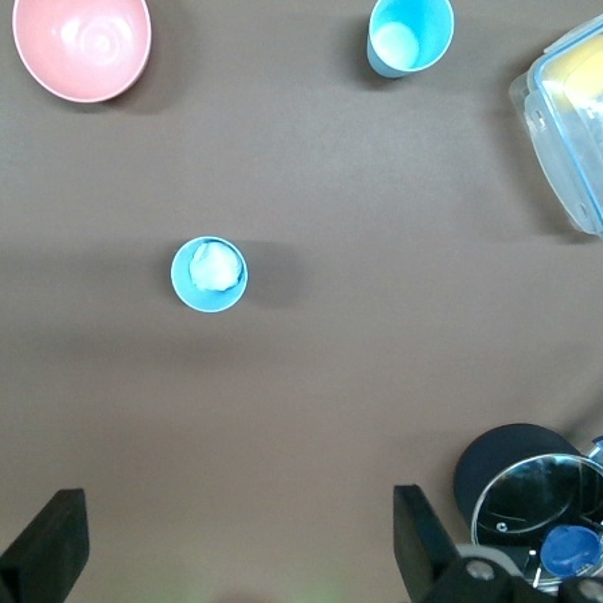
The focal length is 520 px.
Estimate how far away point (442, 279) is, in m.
0.60
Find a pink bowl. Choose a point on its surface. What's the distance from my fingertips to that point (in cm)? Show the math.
Where the fingertips would meet: pixel (242, 493), depth ≈ 16.4 cm
Pink bowl: pixel (84, 35), depth ≈ 54.2 cm
Forward = object depth - fingertip depth = 54.2 - 16.4 = 37.8 cm
Right of the fingertips ≈ -19.1 cm
Down from the fingertips ≈ -34.1 cm
Total distance = sqrt(forward^2 + right^2 + down^2) = sqrt(37.8^2 + (-19.1)^2 + (-34.1)^2) = 54.4 cm
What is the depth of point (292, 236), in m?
0.59
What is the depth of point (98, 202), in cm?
58.8
